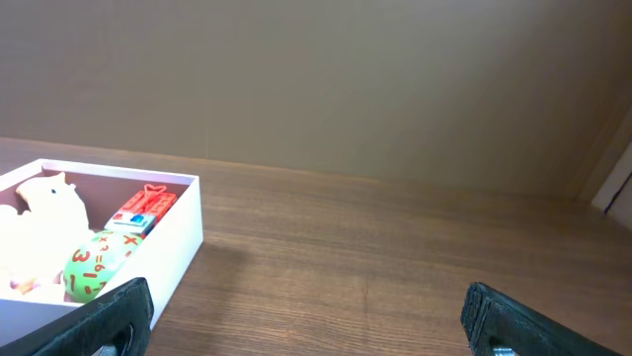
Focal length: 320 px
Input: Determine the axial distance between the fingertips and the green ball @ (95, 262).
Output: 0.12 m
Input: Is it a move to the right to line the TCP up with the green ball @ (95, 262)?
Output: No
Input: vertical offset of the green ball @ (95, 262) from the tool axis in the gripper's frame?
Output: Down by 0.09 m
